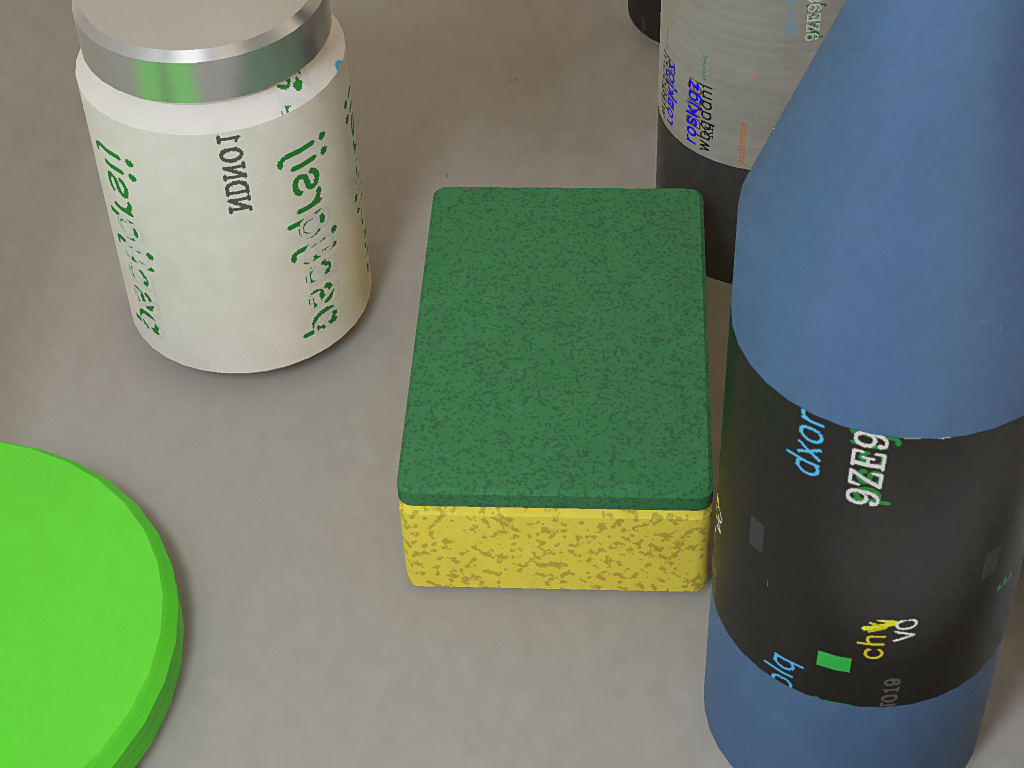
Query: camera distance: the spot at (438, 9) less than the spot at (295, 328)? Yes or no?
Result: no
Query: If I'm looking through this camera, how far away is the spot at (474, 28)? [inches] A rough figure will do.
Result: approximately 24 inches
Query: Which has the larger distance to the camera, the spot at (799, 263) or the sponge @ (560, 393)?
Result: the sponge @ (560, 393)
Query: What distance separates the spot at (667, 168) from the camera? [inches] A rough figure will do.
Result: approximately 20 inches
